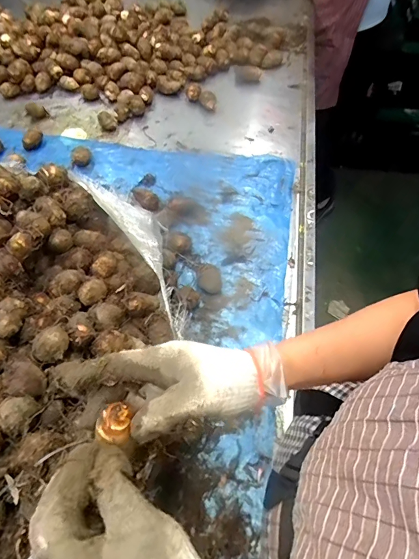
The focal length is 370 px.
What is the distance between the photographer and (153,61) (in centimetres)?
93.0

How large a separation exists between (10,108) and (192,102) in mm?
442

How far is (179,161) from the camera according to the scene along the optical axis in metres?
0.788

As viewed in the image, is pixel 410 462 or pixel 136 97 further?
pixel 136 97

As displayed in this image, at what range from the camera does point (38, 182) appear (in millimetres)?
544

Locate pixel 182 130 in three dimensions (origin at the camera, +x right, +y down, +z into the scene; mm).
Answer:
(-61, -338, 850)

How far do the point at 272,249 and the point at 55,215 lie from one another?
368 mm

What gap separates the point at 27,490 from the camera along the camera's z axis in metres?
0.354

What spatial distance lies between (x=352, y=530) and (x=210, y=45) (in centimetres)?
101.4

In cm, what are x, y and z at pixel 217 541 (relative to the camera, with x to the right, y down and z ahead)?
(1.0, 32.2, 46.1)

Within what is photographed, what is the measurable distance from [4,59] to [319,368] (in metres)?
1.032

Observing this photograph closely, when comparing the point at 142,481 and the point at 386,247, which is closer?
the point at 142,481

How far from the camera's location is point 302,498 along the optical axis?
0.933 feet

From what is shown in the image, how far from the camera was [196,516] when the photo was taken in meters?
0.480

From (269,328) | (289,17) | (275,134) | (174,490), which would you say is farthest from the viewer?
(289,17)

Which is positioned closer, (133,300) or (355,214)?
(133,300)

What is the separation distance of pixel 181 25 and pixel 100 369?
1022mm

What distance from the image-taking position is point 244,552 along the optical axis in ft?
1.507

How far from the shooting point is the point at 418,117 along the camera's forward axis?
1.378m

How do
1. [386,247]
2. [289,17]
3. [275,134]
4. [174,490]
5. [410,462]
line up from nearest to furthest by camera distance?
1. [410,462]
2. [174,490]
3. [275,134]
4. [289,17]
5. [386,247]

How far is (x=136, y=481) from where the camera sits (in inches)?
16.72

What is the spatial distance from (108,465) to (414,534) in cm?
19.5

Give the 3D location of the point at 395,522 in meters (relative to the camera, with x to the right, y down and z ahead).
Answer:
(0.103, 0.134, 0.207)
